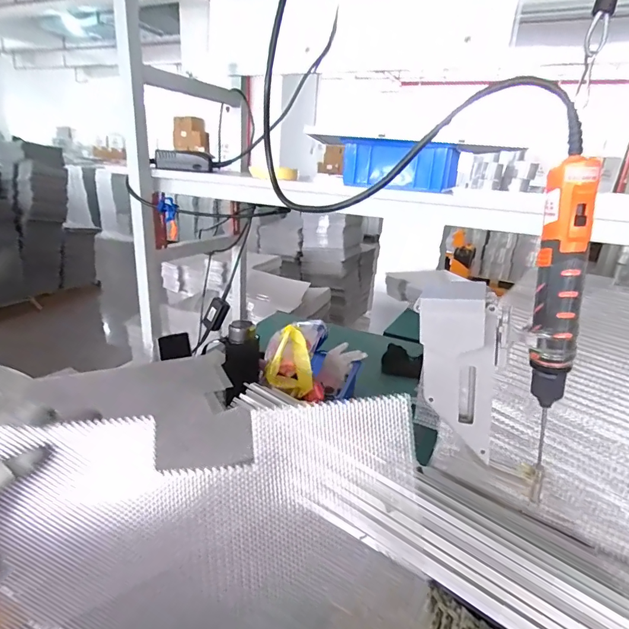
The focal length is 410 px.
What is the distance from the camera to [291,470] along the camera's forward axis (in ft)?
2.23

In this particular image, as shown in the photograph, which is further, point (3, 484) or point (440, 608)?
point (440, 608)

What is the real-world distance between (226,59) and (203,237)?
38.5cm

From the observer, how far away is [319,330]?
1149 mm

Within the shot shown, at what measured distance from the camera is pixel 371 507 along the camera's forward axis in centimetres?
64.4

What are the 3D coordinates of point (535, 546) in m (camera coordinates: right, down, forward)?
(0.301, 0.316, 0.563)

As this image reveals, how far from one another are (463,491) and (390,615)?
0.20 meters

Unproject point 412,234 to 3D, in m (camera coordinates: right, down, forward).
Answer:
(0.509, -0.416, 2.159)

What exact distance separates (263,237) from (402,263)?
1015mm

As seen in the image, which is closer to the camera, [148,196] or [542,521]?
[542,521]

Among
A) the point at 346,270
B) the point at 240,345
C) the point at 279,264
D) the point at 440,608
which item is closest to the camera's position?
the point at 440,608

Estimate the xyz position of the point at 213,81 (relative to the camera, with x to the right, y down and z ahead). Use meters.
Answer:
(-0.222, -0.514, 0.913)

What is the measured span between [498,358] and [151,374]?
25.64 inches

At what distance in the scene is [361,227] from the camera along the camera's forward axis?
2.78 metres

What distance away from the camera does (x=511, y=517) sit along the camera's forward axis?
588 millimetres

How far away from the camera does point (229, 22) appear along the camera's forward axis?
0.84m

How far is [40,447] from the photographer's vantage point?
31.4 centimetres

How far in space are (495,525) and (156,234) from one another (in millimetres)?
787

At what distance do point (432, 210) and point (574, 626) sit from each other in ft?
5.98

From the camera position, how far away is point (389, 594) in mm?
553

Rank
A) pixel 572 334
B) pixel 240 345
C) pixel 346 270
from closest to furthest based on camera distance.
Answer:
1. pixel 572 334
2. pixel 240 345
3. pixel 346 270

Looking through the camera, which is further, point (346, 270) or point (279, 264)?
point (346, 270)

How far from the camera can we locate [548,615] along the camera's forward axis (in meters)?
0.52
